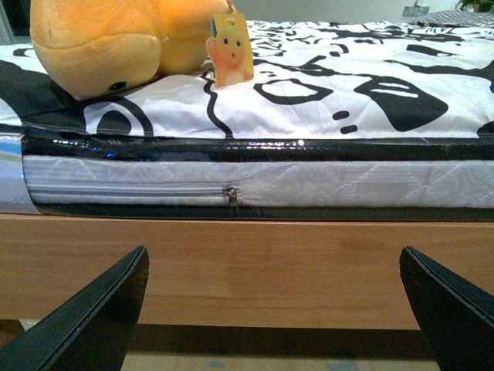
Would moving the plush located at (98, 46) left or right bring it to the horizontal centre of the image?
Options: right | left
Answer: right
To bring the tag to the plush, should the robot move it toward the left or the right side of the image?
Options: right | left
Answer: left
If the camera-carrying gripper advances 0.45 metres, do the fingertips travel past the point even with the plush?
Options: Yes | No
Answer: Yes
